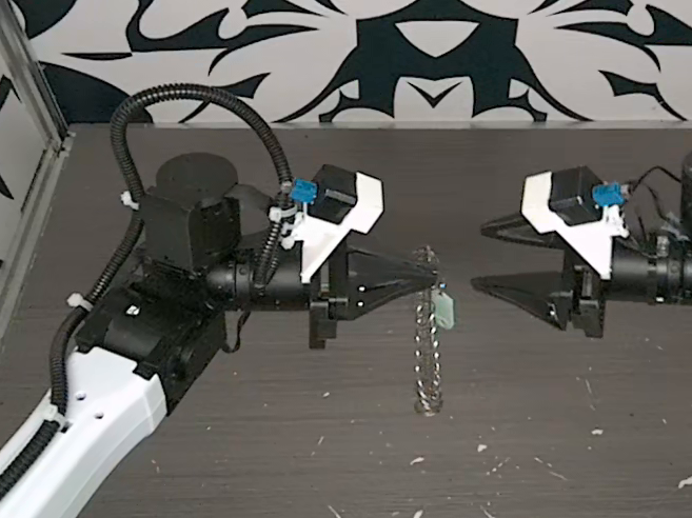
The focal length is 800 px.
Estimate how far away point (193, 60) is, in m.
1.172
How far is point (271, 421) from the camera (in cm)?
92.4
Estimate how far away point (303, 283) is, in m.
0.605
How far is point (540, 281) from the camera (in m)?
0.582
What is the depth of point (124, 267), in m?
0.580
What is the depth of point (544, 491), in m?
0.886
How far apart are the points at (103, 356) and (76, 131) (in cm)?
81.6
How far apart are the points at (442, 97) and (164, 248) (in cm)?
74.4
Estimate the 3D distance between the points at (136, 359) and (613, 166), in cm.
88.5
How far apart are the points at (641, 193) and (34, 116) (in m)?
0.982
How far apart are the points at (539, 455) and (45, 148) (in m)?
0.887
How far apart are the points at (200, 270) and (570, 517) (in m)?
0.536
